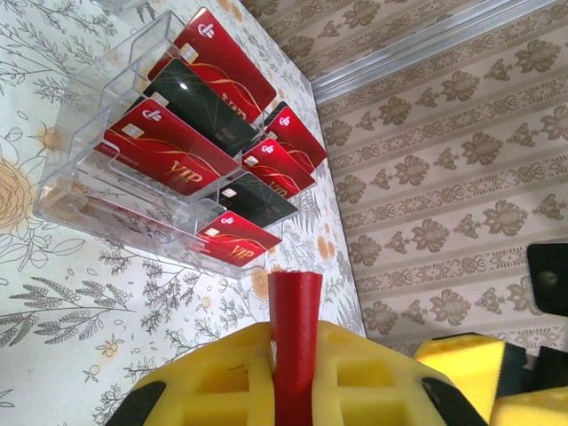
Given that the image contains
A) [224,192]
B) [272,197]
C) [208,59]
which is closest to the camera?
[208,59]

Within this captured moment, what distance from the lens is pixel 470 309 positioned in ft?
2.066

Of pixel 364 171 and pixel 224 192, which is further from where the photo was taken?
pixel 364 171

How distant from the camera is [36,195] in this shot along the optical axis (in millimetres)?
199

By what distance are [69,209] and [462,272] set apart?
0.645 metres

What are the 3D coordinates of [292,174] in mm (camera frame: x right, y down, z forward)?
(5, -36, 321)

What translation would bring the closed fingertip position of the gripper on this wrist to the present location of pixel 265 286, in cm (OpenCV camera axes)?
(-2.6, 4.8, 30.0)

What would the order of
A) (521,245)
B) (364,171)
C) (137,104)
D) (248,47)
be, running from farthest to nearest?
(364,171)
(521,245)
(248,47)
(137,104)

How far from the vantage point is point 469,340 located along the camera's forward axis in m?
0.198

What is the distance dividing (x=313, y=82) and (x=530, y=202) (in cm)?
51.2

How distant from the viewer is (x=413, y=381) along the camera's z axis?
6.2 cm

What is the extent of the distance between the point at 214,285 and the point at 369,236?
49.0 centimetres

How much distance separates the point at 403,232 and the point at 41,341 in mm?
644

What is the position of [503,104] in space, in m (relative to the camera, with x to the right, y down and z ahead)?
(0.416, -0.210, 0.657)

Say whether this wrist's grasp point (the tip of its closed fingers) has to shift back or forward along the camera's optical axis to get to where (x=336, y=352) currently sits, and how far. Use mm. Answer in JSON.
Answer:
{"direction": "back", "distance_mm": 21}

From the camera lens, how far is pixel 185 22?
0.393m

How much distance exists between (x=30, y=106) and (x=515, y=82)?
764 millimetres

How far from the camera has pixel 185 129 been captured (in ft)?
0.717

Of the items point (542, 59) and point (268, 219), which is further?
point (542, 59)

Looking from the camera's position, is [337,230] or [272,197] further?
[337,230]

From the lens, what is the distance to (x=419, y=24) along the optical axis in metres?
0.697

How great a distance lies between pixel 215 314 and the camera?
30.7 centimetres

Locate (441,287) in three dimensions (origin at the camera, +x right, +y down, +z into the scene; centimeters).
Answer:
(29.5, 14.2, 65.8)

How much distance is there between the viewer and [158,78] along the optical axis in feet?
0.660

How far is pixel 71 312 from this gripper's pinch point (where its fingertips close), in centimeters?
16.7

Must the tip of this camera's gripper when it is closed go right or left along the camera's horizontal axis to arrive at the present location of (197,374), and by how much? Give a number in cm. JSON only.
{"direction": "left", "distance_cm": 1.9}

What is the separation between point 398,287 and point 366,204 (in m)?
0.186
